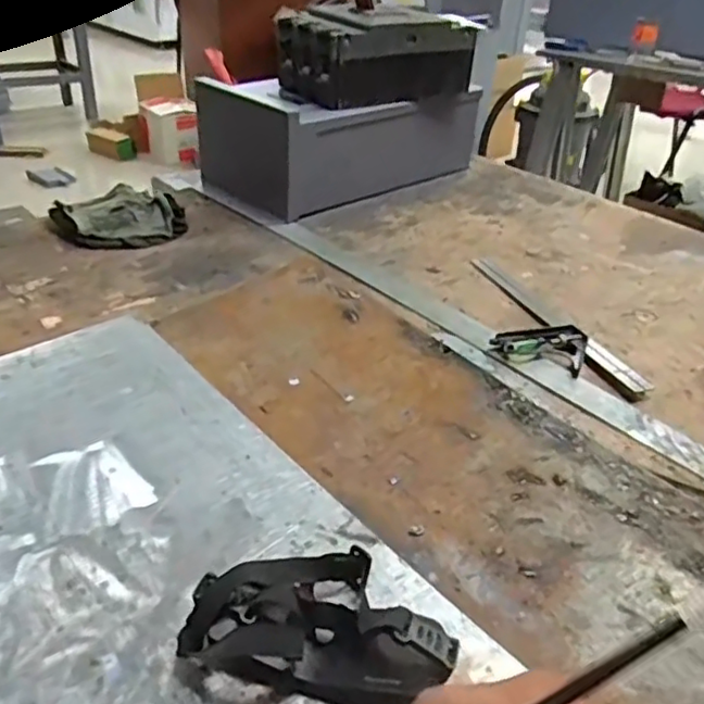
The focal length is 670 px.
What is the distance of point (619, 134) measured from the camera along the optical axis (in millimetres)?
2150

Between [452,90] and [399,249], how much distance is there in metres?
0.323

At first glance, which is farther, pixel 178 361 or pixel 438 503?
pixel 178 361

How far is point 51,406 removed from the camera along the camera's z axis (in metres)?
0.528

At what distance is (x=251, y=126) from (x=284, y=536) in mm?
634

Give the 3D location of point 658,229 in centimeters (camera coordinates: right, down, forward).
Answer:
(43.8, -17.4, 95.2)

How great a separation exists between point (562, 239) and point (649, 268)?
11.9 cm

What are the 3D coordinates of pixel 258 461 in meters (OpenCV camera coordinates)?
(-0.069, 0.081, 0.495)

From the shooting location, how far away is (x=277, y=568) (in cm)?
38.5

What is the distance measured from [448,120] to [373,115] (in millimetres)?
160

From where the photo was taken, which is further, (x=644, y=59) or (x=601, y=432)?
(x=644, y=59)

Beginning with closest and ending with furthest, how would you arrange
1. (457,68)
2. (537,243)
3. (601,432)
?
(601,432)
(537,243)
(457,68)

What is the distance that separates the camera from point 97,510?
0.445 metres

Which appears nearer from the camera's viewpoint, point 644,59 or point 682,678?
point 682,678

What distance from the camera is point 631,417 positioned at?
1.922ft

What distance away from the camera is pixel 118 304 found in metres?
0.718

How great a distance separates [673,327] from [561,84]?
3.621ft

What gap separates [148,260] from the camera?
80.0cm

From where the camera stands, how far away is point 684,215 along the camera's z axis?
1.980 m

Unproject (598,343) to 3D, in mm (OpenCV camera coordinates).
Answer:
(253, -8, 685)

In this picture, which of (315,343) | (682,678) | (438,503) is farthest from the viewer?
(315,343)

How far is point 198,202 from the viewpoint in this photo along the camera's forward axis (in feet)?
3.216

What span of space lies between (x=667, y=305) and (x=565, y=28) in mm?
1257
